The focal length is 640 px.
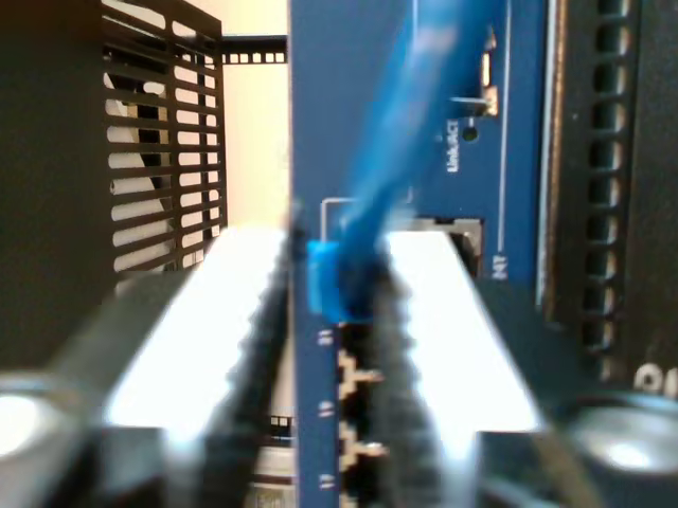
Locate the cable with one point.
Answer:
[366,212]

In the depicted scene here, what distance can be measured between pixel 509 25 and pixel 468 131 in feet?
0.07

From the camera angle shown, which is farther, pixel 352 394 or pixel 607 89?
pixel 352 394

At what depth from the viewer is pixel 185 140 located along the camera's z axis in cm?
55.1

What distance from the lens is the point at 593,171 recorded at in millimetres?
108

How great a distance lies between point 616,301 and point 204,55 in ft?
1.66

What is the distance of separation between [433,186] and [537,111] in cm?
2.3

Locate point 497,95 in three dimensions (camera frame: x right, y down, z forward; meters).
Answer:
(0.028, -0.029, 0.120)

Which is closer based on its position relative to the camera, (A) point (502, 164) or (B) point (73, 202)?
(A) point (502, 164)

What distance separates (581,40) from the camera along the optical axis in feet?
0.35

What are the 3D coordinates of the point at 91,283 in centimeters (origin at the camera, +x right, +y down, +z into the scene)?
(-14.4, 1.8, 36.6)

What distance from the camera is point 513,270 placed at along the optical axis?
12.4 cm

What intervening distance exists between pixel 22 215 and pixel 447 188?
0.25 metres

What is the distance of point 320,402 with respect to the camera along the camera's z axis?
0.434 feet

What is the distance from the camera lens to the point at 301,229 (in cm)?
12.9

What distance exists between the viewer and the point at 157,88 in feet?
1.51

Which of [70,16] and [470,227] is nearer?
[470,227]

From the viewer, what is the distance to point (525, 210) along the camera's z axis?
12.2 centimetres
